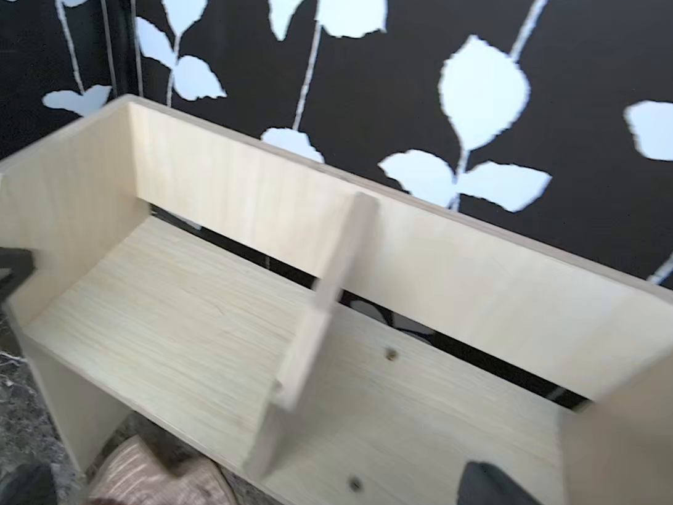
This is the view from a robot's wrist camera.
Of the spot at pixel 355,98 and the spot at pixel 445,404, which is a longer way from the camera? the spot at pixel 355,98
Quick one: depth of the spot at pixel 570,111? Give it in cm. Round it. 40 centimeters
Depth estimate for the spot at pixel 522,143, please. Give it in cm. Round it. 43 centimeters
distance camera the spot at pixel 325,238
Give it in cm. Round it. 29 centimeters
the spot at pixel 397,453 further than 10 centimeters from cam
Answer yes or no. yes
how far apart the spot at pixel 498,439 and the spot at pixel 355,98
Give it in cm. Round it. 33 centimeters
